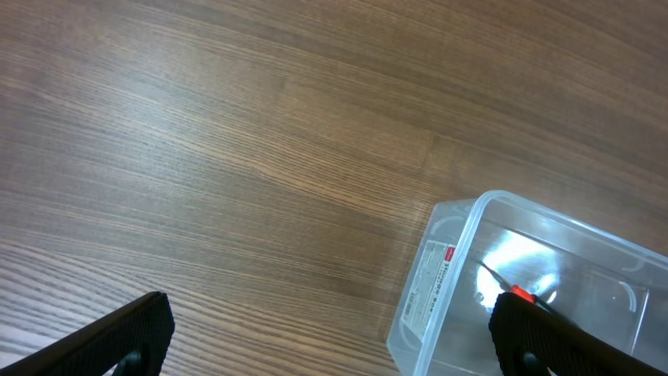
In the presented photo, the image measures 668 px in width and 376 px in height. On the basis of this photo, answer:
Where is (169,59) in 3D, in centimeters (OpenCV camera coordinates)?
(-15.5, -12.3, 31.7)

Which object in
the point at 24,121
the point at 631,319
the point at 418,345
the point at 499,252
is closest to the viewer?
the point at 418,345

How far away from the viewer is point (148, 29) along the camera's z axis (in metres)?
0.315

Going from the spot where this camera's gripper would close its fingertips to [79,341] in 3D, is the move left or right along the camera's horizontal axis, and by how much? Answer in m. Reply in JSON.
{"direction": "left", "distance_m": 0.048}

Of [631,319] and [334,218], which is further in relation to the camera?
[631,319]

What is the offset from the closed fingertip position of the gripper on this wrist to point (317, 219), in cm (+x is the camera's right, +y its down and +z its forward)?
(-1.5, -0.4, 23.9)

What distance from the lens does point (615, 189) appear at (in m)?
0.387

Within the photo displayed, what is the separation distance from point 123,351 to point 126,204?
0.902 ft

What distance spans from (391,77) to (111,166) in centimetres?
28.3

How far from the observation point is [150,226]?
1.021 ft

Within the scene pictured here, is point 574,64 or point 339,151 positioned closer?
point 339,151

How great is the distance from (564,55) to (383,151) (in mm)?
241

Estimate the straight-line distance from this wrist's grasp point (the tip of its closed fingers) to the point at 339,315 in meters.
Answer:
0.258

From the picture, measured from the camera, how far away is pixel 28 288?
0.295 m

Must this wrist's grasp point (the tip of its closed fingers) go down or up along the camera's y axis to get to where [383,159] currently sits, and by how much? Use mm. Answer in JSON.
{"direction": "up", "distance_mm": 65}

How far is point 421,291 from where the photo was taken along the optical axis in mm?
304

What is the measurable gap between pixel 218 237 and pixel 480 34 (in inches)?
13.59

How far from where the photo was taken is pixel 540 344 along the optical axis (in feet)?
0.242

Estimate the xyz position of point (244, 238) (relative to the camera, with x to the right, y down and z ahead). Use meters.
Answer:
(-0.085, 0.047, 0.324)

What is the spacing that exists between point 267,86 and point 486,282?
1.000ft

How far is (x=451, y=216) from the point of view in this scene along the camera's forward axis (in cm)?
29.5

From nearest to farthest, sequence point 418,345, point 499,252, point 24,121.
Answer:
point 418,345, point 24,121, point 499,252

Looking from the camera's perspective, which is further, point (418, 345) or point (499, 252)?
point (499, 252)

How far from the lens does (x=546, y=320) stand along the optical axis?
74mm

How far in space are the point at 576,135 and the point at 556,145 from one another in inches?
1.13

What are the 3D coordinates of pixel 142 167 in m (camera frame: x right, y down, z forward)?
(-0.177, -0.020, 0.311)

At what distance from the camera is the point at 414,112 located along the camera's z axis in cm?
35.2
